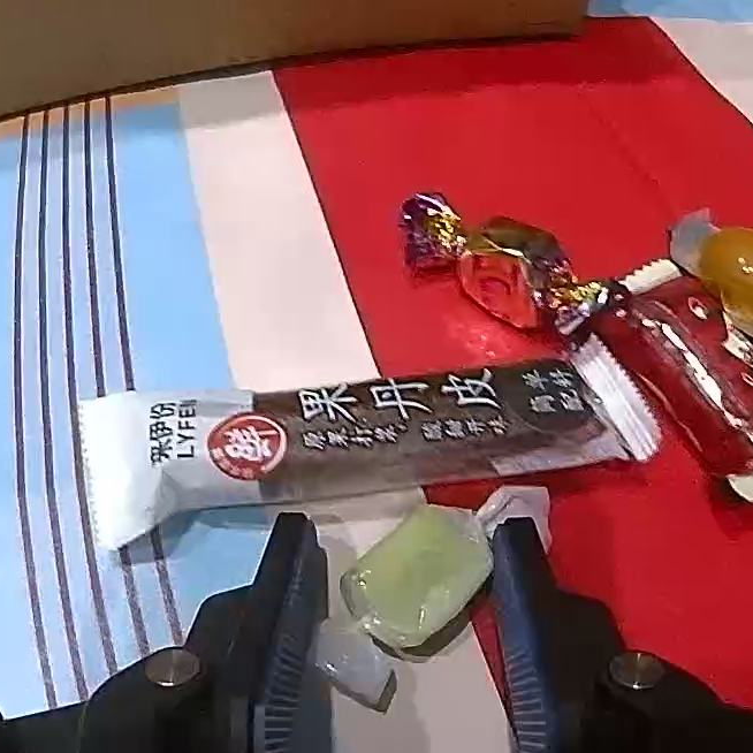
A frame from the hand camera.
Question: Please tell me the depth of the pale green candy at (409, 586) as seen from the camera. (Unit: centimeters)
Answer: Somewhere near 11.8 centimeters.

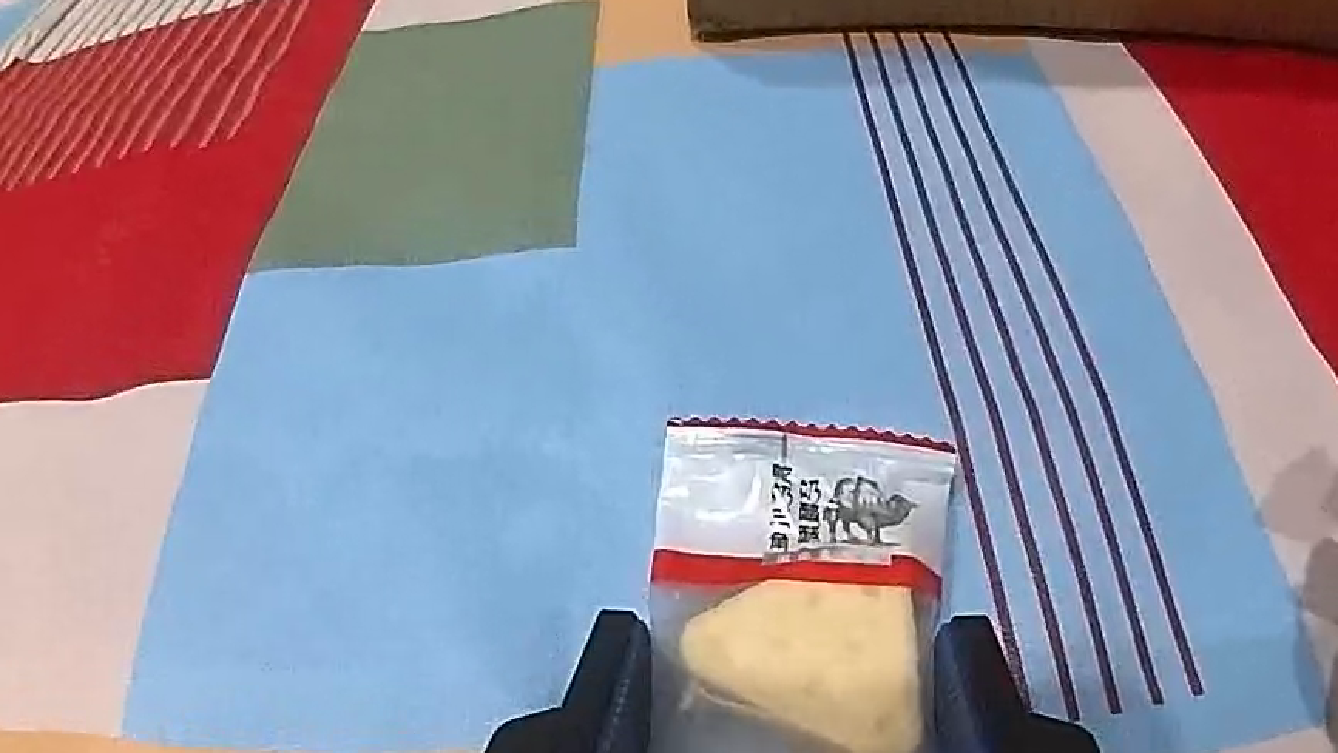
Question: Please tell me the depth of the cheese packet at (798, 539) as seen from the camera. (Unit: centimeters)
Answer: Somewhere near 13.0 centimeters.

